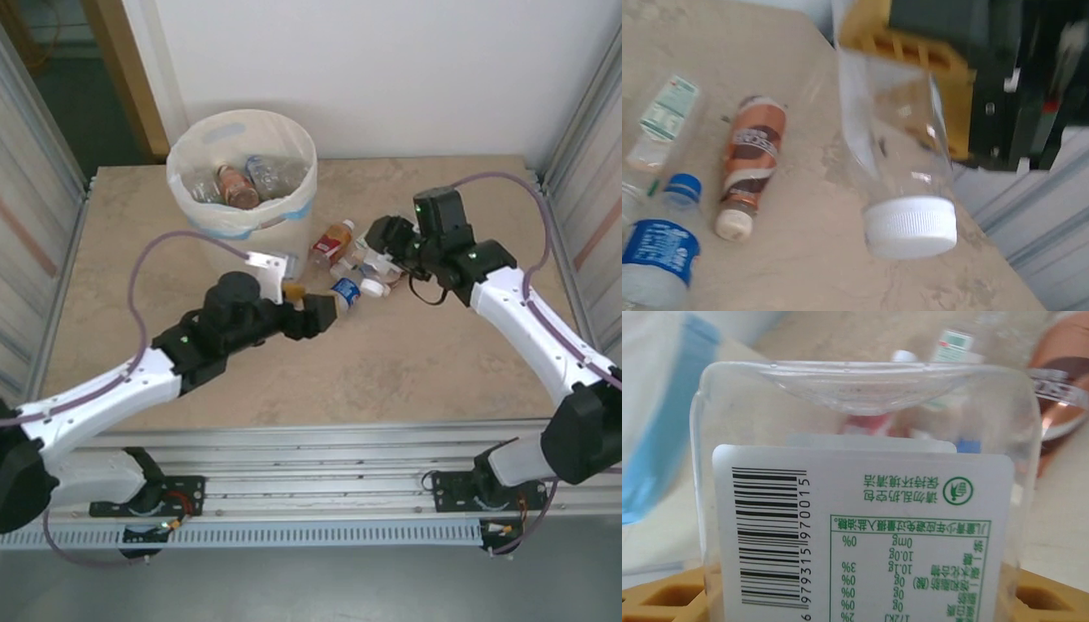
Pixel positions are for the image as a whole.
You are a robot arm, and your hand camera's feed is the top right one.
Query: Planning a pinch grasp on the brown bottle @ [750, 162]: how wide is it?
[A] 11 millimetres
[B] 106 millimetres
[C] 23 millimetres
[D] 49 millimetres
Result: D
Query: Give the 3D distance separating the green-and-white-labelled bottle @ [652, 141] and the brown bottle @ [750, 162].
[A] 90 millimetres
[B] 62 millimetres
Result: A
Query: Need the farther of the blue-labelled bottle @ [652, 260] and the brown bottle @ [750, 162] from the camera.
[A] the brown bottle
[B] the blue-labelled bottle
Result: A
